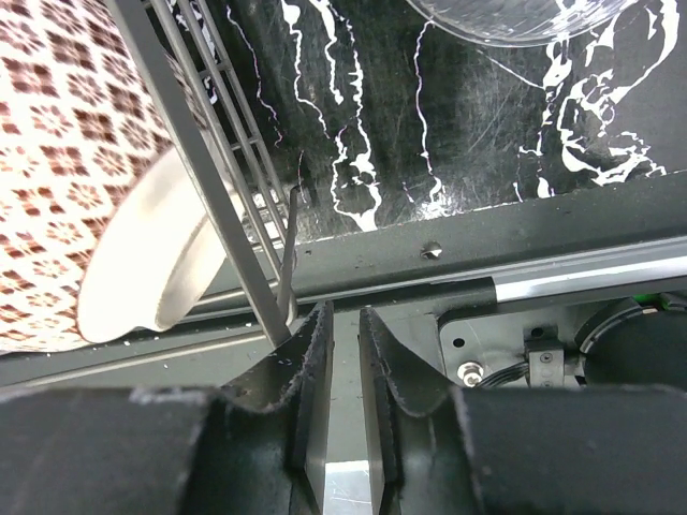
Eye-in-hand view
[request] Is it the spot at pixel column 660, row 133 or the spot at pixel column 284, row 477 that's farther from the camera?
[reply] the spot at pixel column 660, row 133
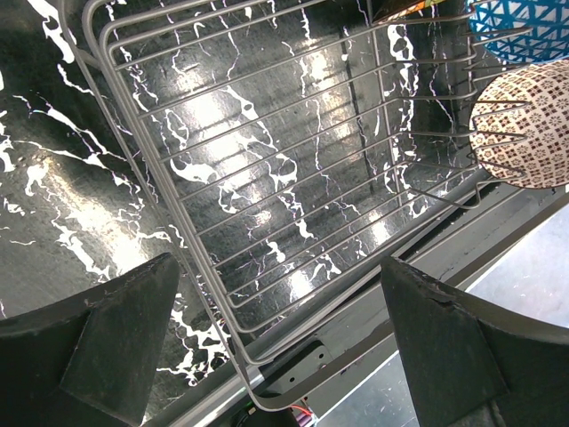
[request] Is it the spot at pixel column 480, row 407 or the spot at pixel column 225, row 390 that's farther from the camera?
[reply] the spot at pixel column 225, row 390
